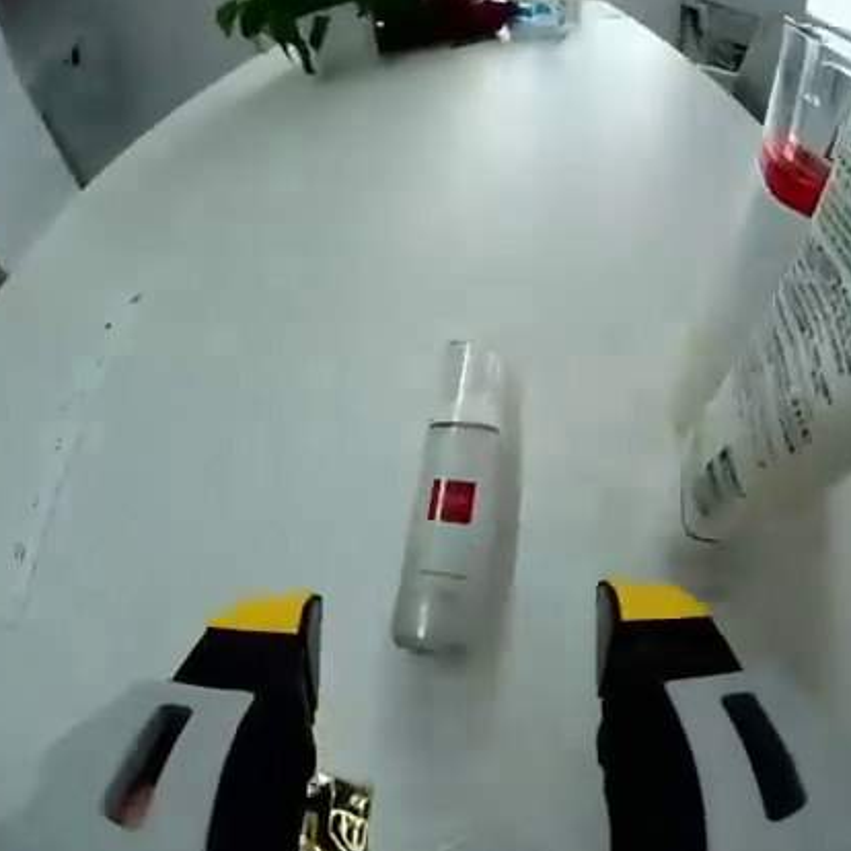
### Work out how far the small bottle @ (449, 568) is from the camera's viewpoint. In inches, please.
5.3 in

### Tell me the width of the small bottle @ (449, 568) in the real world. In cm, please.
3.2 cm

